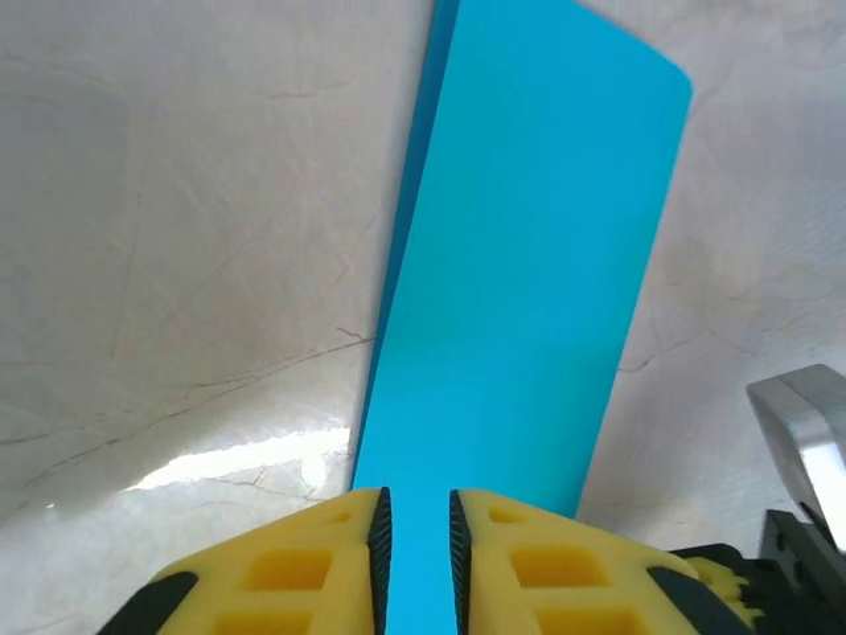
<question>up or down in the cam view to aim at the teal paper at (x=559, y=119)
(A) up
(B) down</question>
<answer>(A)</answer>
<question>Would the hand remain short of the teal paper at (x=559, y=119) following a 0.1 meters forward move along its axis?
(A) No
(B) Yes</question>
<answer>(A)</answer>
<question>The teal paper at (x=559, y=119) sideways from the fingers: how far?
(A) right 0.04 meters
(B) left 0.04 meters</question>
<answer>(A)</answer>
